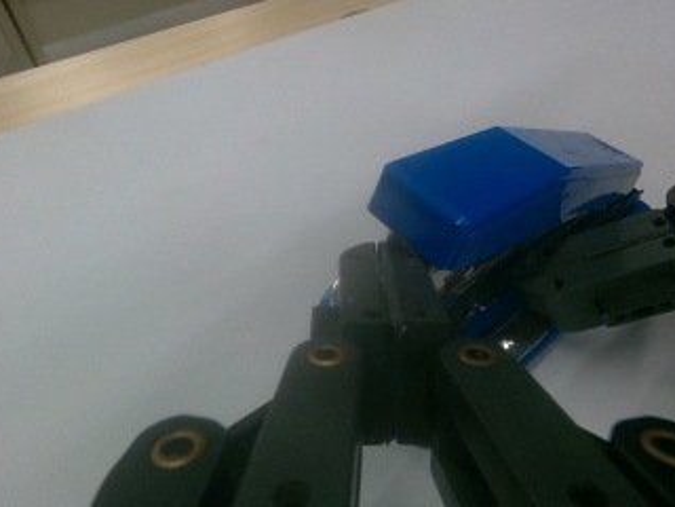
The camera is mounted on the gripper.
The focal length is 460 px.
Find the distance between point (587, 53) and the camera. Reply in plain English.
Depth: 0.278 metres.
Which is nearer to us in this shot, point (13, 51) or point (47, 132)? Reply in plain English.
The nearer one is point (47, 132).
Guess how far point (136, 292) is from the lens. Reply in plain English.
Approximately 0.154 metres.
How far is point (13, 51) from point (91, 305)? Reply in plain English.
I get 1.302 metres.
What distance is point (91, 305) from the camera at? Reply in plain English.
0.150 metres, roughly.
